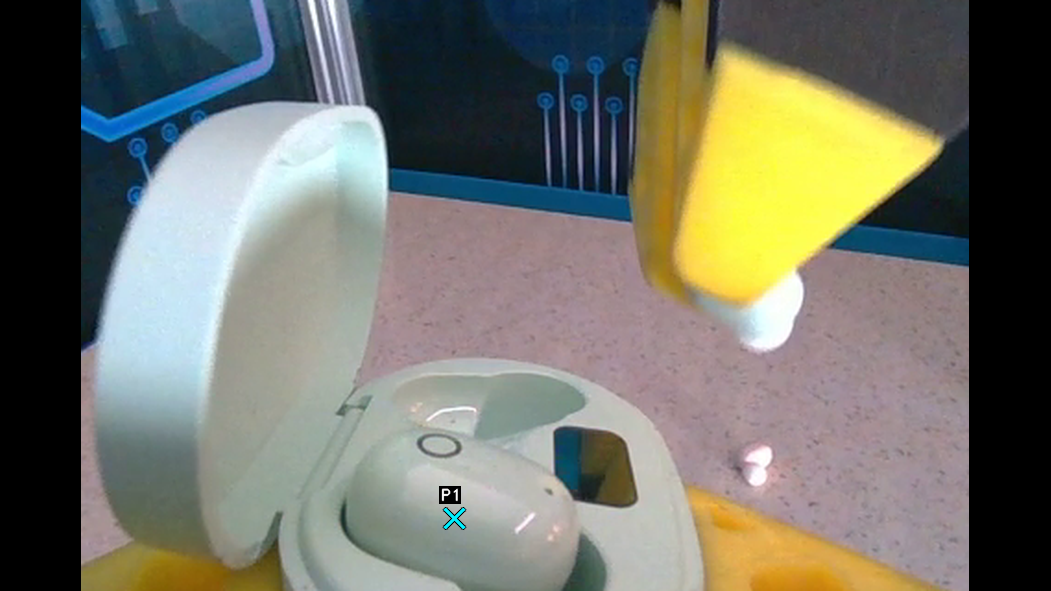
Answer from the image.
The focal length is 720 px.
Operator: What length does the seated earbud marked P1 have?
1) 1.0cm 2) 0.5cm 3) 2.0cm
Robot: 3)
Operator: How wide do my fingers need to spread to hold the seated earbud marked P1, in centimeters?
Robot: 1.2cm
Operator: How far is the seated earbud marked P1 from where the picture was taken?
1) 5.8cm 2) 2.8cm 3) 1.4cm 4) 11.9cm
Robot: 1)
